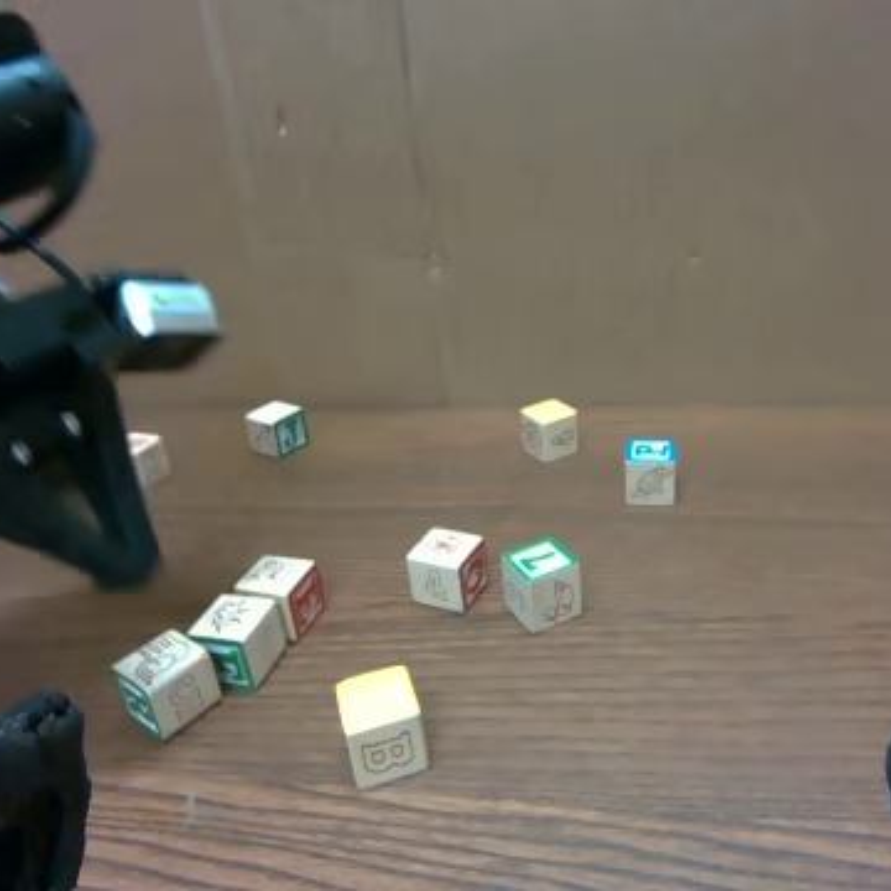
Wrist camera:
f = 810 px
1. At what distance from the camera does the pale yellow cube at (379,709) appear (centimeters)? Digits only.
31.1
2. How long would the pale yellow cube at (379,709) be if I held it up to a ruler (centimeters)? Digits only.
4.1
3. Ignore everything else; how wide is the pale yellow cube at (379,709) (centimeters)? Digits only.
2.9
